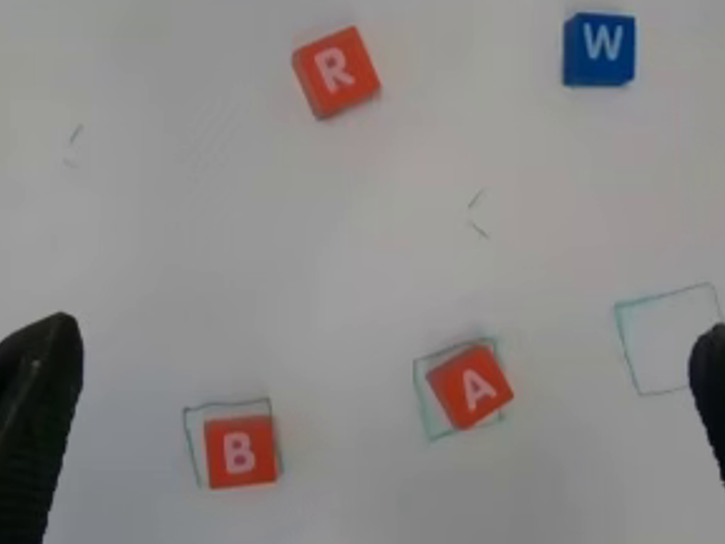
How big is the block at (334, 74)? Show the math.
True size ≈ 3.2 cm
Edge pixels: (302, 88), (369, 59)
Size in the image = sqrt((369 - 302)^2 + (88 - 59)^2) = 73 px
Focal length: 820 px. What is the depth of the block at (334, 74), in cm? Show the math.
Depth = focal length * true size / size in the image = 820 * 3.2 / 73 = 35.9 cm
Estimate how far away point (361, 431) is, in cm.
38.7
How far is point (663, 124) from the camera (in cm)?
40.3
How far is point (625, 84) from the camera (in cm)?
39.8
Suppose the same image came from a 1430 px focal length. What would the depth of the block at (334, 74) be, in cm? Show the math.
Depth = focal length * true size / size in the image = 1430 * 3.2 / 73 = 62.7 cm
